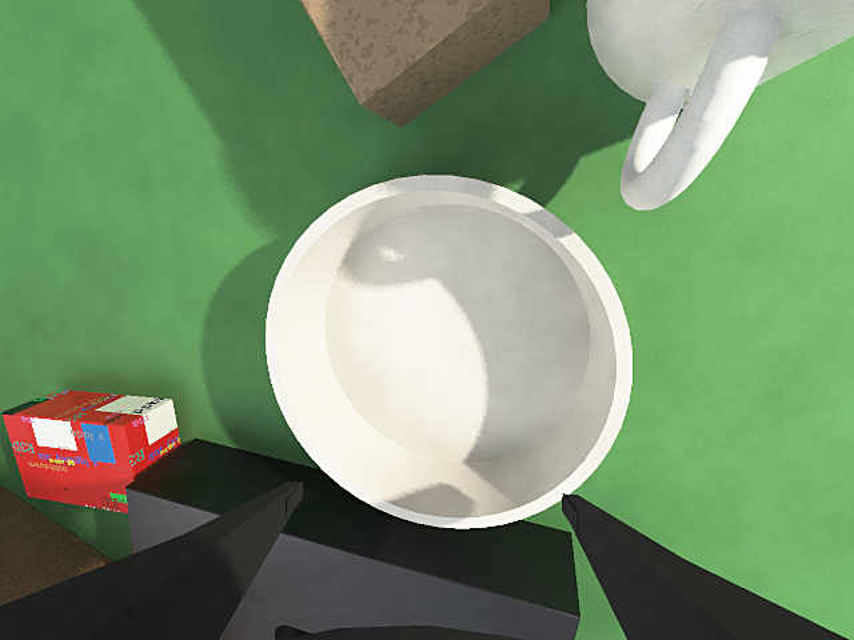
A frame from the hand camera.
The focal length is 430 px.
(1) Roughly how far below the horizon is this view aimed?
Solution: Approx. 70 degrees
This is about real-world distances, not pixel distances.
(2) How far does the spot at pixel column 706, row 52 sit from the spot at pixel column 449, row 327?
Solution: Approx. 12.0 cm
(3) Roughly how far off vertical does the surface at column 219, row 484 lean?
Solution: Approx. 0 degrees
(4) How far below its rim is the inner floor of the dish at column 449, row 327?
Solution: Approx. 3.2 cm
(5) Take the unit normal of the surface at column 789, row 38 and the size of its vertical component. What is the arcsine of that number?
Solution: Approx. 0 degrees
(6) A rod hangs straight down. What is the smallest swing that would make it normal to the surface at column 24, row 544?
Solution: Approx. 90 degrees
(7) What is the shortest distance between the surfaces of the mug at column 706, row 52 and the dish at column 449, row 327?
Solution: Approx. 1.6 cm
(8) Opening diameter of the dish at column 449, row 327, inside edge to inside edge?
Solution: Approx. 12.4 cm
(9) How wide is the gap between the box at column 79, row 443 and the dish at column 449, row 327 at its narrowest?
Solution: Approx. 9.6 cm
